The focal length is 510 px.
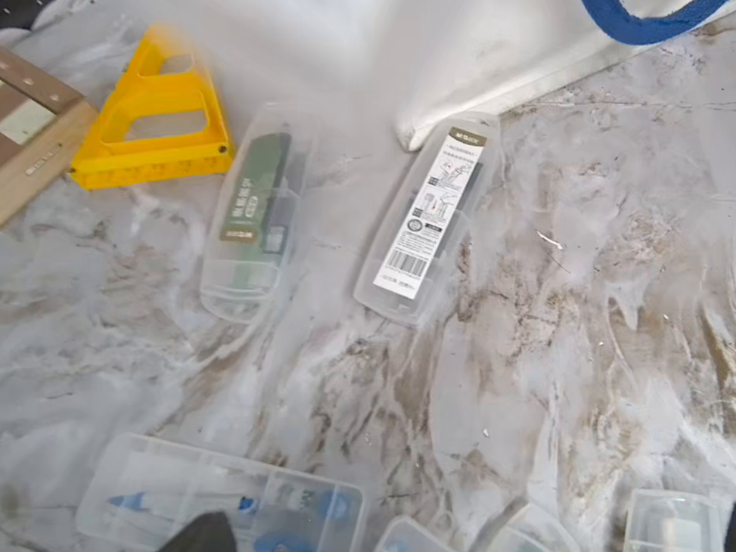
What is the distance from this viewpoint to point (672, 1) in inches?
10.86

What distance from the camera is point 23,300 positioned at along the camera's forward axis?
13.41 inches

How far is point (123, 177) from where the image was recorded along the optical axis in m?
0.360

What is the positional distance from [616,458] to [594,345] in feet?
0.176

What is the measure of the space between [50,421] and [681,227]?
0.356m

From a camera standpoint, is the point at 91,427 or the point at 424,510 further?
the point at 91,427

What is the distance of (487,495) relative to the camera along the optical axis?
24.2cm

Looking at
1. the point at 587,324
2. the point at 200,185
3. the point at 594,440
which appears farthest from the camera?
the point at 200,185

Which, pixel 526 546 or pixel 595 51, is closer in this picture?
pixel 526 546

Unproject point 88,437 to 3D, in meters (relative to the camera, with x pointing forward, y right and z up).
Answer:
(0.297, -0.133, -0.074)

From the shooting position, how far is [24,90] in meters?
0.372

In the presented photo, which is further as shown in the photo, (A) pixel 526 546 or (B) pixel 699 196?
(B) pixel 699 196

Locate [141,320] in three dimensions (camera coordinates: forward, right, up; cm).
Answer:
(32.0, -11.9, -2.2)

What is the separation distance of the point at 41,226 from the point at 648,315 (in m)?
0.364

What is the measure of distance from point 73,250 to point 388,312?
0.646 ft

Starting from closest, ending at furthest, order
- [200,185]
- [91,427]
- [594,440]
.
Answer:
1. [594,440]
2. [91,427]
3. [200,185]

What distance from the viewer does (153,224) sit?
34.7cm

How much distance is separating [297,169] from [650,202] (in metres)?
0.219

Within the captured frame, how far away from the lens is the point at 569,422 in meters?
0.245

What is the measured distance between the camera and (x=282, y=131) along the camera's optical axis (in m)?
0.345

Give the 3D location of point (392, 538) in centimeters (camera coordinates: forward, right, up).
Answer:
(23.3, 1.3, -10.7)

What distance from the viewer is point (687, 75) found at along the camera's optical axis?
316 millimetres
